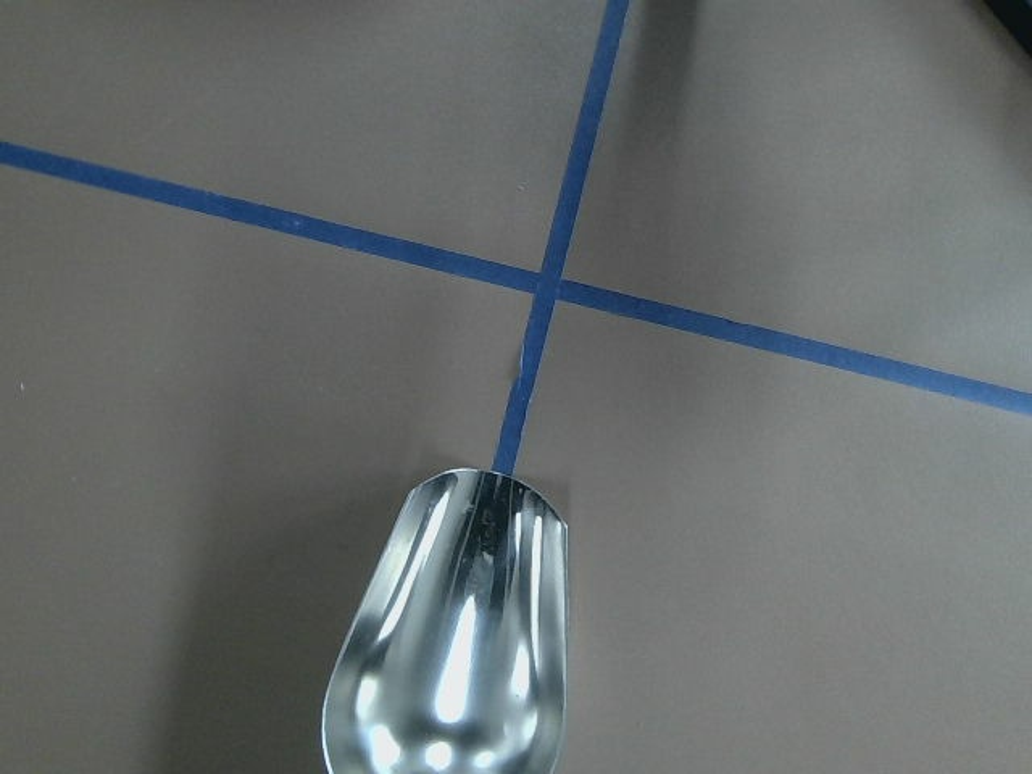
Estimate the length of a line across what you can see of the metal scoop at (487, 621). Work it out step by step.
True size ≈ 9.0 cm
Edge pixels: (353, 621), (566, 621)
Size in the image = 566 - 353 = 213 px
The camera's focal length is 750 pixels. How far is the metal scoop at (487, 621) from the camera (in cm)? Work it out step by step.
Distance = focal length × true size / size in the image = 750 × 9.0 / 213 = 31.7 cm
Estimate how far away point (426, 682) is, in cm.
30.4
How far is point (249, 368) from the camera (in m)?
0.337
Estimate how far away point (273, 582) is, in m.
0.335
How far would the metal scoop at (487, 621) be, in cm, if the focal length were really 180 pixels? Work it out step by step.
Distance = focal length × true size / size in the image = 180 × 9.0 / 213 = 7.6 cm
